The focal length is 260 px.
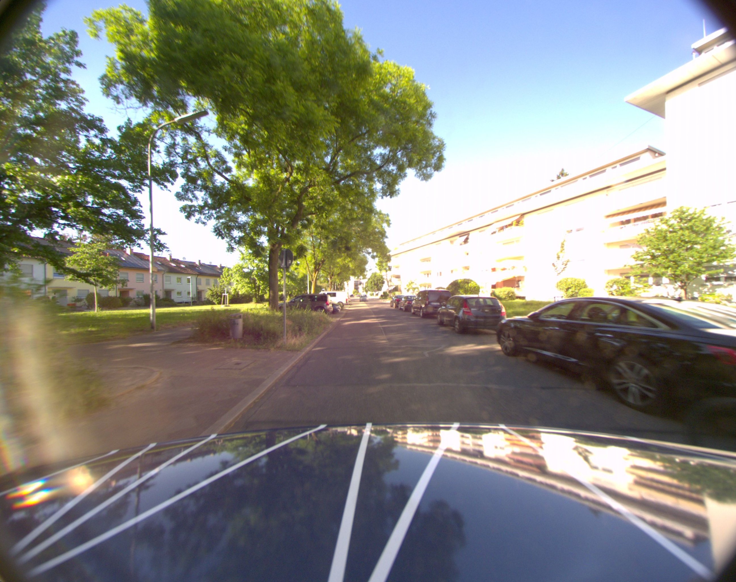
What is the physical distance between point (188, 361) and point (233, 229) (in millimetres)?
5575

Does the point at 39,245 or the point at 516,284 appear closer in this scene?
the point at 39,245

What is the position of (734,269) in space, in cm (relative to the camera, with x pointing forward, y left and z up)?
(1811, -2557, 170)

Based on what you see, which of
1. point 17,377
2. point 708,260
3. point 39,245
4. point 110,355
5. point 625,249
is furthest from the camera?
point 625,249

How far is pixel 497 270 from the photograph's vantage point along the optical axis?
3908 centimetres

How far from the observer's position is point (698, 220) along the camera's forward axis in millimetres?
18607

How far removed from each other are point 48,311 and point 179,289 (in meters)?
56.0

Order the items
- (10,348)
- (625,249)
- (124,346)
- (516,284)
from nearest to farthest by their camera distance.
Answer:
1. (10,348)
2. (124,346)
3. (625,249)
4. (516,284)

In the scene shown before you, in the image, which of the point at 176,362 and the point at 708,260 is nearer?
the point at 176,362

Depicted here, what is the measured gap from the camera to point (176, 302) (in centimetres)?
4237

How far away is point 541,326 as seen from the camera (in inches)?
199

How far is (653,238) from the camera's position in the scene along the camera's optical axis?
19.9 m

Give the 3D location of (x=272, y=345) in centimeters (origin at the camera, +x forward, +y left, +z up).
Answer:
(766, 287, -152)

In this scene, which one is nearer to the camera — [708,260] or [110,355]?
[110,355]

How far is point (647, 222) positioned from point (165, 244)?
4355cm

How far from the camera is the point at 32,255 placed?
42.0ft

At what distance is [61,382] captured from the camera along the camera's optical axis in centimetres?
359

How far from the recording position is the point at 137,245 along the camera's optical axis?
13.5m

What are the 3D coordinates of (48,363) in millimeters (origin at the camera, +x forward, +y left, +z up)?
(3524, 4371, -943)

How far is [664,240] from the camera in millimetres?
18625

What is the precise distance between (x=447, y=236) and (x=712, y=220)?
30.9 m

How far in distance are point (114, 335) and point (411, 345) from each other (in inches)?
432

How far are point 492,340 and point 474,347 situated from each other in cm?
179
